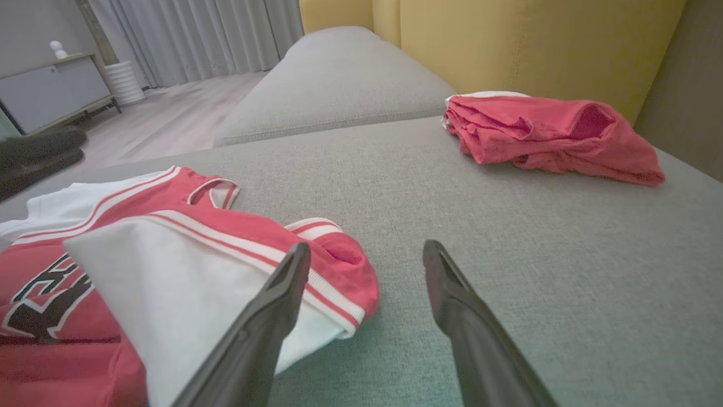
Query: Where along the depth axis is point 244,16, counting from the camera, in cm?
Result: 310.5 cm, roughly.
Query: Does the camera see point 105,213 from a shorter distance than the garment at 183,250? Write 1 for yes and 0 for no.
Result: 0
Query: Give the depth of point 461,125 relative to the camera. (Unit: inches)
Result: It's about 11.7 in away.
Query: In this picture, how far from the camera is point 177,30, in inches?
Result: Depth: 123.5 in.
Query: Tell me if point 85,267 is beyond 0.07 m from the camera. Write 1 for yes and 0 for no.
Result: 1
